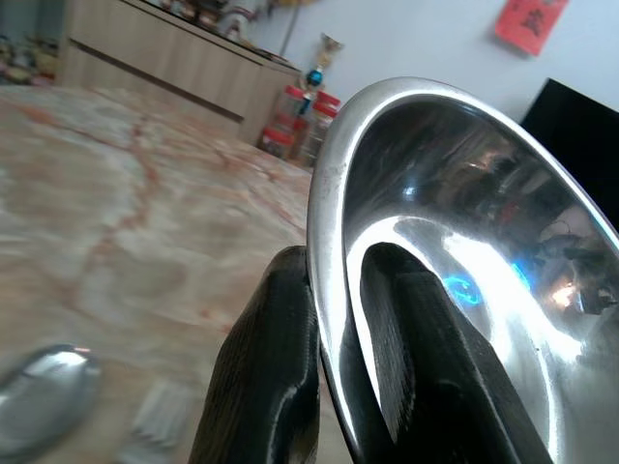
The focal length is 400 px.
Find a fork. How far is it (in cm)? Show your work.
Location: (158, 427)
Endpoints: (136, 417), (178, 437)
Span in the image = √((178 - 136)² + (437 - 417)²) = 47 px
Actual span ≈ 2.4 cm
Distance from the camera = focal length × actual span / span in the image = 400 × 2.4 / 47 = 20.4 cm
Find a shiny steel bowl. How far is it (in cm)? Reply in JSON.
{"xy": [427, 171], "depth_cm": 15.4}
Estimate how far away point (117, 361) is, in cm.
23.2
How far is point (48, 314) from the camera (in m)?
0.243
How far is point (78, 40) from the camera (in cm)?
111.1
